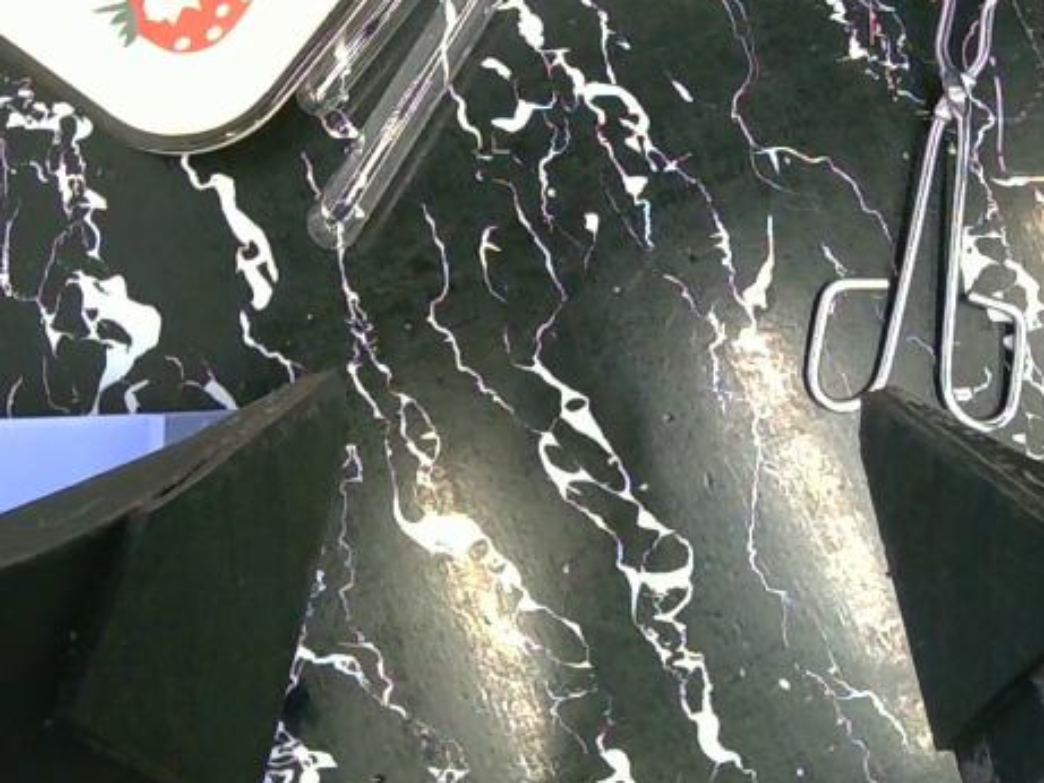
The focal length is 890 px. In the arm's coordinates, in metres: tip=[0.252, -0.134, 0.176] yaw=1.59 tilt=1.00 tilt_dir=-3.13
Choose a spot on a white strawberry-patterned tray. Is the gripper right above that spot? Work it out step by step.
White strawberry-patterned tray: pixel (170, 12)
Spot straight below the gripper: (604, 408)
Offset right in the image ≈ -0.161 m
Offset up in the image ≈ 0.143 m
Image right, in the arm's axes = (cos(yaw), sin(yaw)) = (cos(1.59), sin(1.59)) = (-0.019, 1.000)
Image up, in the arm's axes = (-sin(yaw), cos(yaw)) = (-1.000, -0.019)
Move = offset right × image right + offset up × image up = -0.161 × (-0.019, 1.000) + 0.143 × (-1.000, -0.019) = (-0.140, -0.164) m
Goal = tip + move = (0.252, -0.134) + (-0.140, -0.164) = (0.112, -0.298) m
Length of the move = √((-0.140)² + (-0.164)²) = 0.216 m
Lined up (within 0.02 m)? 0.216 ≥ 0.02, so no
